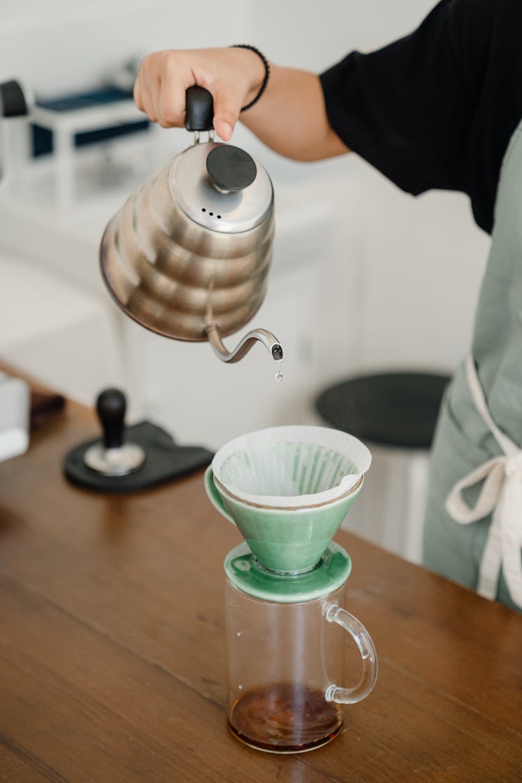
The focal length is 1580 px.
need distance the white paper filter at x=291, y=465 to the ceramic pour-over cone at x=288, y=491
2 centimetres
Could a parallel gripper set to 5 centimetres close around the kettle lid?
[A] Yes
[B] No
B
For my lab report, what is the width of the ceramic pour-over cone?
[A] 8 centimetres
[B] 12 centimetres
B
